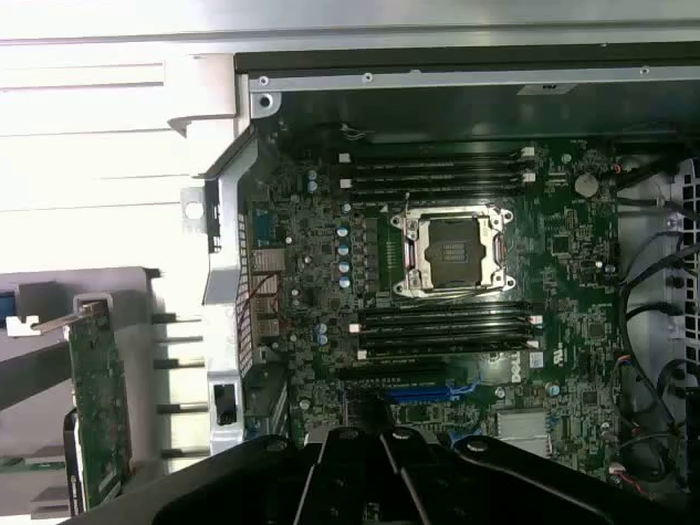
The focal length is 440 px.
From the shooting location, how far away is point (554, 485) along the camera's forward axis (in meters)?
0.08

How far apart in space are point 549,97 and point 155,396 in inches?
14.80

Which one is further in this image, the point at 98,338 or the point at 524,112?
the point at 98,338

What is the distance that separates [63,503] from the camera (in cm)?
34.5

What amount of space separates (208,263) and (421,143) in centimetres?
21.2

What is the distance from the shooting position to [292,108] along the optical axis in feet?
0.77

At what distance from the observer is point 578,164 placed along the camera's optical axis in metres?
0.37

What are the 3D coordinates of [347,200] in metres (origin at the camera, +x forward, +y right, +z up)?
(0.357, -0.002, 0.050)

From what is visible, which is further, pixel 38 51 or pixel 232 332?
pixel 38 51

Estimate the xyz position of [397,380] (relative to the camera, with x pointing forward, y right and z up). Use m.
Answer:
(0.361, 0.039, -0.099)

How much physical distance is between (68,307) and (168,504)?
0.36 metres

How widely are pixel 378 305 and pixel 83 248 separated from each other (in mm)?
258

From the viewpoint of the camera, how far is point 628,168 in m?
0.38

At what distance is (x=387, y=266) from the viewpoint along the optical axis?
0.36 meters

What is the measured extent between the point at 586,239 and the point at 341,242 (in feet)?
0.68

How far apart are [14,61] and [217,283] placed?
32.0 centimetres

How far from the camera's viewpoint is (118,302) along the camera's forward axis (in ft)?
1.11

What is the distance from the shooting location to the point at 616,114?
0.978ft

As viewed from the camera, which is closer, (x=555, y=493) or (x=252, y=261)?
(x=555, y=493)

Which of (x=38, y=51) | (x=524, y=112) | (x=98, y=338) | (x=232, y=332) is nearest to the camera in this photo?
(x=232, y=332)

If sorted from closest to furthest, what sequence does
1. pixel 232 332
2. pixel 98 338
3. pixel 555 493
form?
pixel 555 493 → pixel 232 332 → pixel 98 338

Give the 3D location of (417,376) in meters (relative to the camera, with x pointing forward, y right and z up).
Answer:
(0.362, 0.056, -0.095)

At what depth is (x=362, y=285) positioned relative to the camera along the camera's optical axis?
1.180 feet
